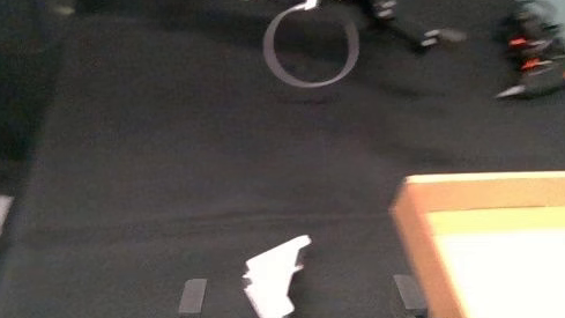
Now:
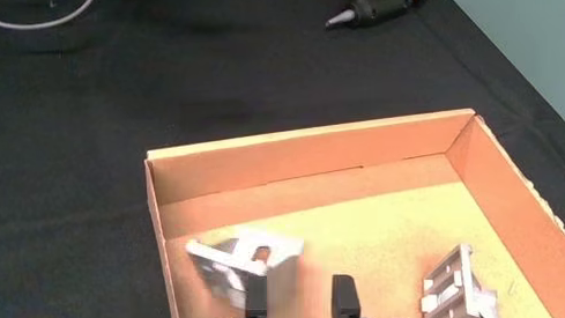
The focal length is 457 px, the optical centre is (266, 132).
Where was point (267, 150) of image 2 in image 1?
[482, 184]
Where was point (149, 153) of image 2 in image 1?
[407, 178]
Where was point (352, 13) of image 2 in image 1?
[520, 88]
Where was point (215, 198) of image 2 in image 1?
[437, 214]
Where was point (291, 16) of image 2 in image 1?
[469, 87]
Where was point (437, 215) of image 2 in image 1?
out of view
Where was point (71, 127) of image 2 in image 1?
[333, 156]
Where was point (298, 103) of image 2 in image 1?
[485, 154]
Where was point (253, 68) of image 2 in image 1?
[447, 125]
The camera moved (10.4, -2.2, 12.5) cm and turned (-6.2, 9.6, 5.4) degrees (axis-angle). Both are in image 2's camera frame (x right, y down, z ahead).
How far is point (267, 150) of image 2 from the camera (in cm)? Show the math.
Same point in image 1: (482, 184)
Lens distortion: small
Without the rotation = (482, 184) rotated by (6.2, -9.6, -5.4) degrees = (395, 117)
Parallax in x = 395 − 267 = 128 px
Pixels from centre = 395 − 266 = 129 px
Depth = (focal length × move right − pixels from centre × move ahead) ÷ parallax = (457 × 10.4 − 129 × 12.5) ÷ 128 = (4752.8 − 1612.5) ÷ 128 = 3140.3 ÷ 128 = 24.5 cm
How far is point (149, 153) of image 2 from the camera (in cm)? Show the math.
Same point in image 1: (407, 178)
Lens distortion: small
Without the rotation = (407, 178) rotated by (6.2, -9.6, -5.4) degrees = (327, 118)
Parallax in x = 327 − 149 = 178 px
Pixels from centre = 327 − 266 = 61 px
Depth = (focal length × move right − pixels from centre × move ahead) ÷ parallax = (457 × 10.4 − 61 × 12.5) ÷ 178 = (4752.8 − 762.5) ÷ 178 = 3990.3 ÷ 178 = 22.4 cm
